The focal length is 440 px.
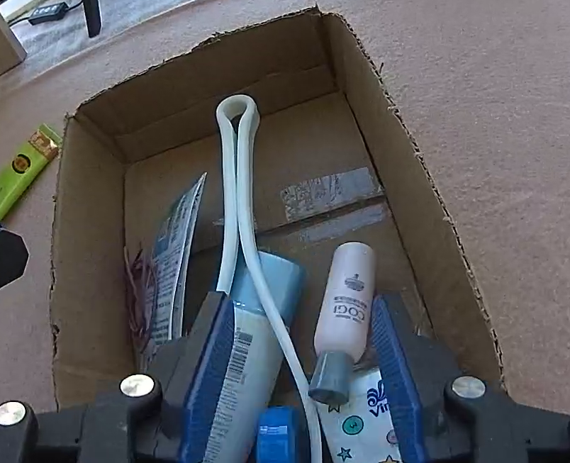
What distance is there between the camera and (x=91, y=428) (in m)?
0.067

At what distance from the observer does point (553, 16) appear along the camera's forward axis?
24.5cm

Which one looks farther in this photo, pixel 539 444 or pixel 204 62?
pixel 204 62

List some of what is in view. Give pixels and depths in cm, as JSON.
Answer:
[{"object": "pale blue tube", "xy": [243, 358], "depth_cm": 17.9}, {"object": "box", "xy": [441, 223], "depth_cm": 15.3}, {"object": "pink bottle", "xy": [349, 302], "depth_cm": 17.1}, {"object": "blue lid", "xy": [279, 461], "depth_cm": 14.1}, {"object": "white looped massager", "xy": [239, 195], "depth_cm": 20.5}]

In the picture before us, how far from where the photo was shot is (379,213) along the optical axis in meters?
0.222

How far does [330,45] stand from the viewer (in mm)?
231

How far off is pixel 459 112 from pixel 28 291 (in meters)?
0.309

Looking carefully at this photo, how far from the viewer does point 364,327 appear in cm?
16.7

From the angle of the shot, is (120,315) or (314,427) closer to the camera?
(314,427)

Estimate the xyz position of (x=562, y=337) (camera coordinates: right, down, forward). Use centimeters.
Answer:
(13.1, 5.4, 17.5)

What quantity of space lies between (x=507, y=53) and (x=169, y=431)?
0.928 feet

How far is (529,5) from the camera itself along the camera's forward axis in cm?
25.4

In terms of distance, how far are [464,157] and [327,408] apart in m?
0.151

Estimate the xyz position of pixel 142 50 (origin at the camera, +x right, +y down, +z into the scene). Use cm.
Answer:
(-12.4, -15.3, 34.1)

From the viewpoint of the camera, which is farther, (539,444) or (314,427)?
(314,427)

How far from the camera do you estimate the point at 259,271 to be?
18.9 cm

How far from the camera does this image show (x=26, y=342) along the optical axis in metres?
0.257

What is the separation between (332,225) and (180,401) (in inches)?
6.22
